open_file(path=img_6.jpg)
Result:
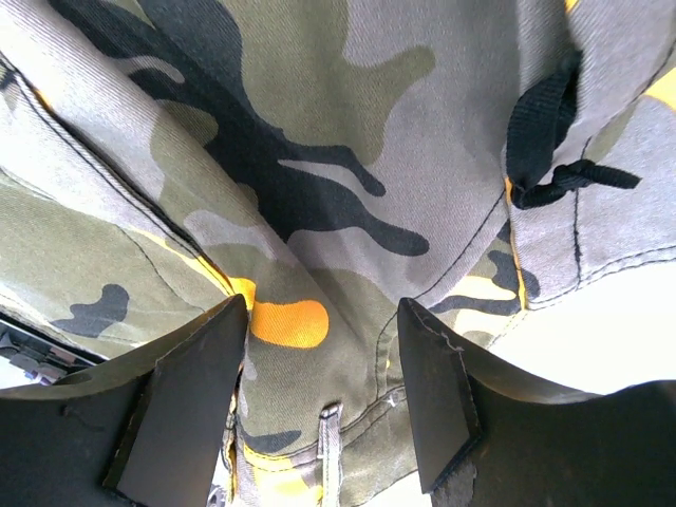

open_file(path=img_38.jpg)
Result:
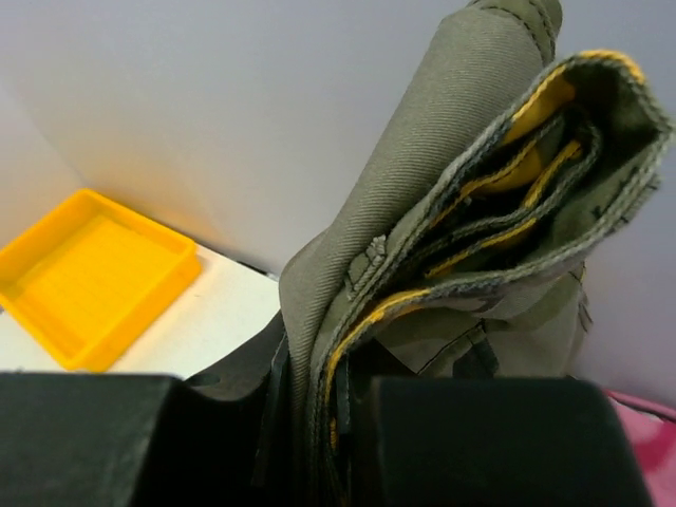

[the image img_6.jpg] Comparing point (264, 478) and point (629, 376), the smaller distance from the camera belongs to point (264, 478).
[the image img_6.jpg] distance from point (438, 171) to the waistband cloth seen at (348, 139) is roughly 29mm
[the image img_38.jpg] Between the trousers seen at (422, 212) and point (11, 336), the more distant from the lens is point (11, 336).
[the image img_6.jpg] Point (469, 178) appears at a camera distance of 129mm.
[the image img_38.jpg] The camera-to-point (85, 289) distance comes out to 728mm.
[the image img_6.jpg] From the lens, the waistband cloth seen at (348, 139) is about 128mm away.
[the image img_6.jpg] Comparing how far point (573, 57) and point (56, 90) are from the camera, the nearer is point (573, 57).
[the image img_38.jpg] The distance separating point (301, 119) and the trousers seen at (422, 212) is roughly 290mm.
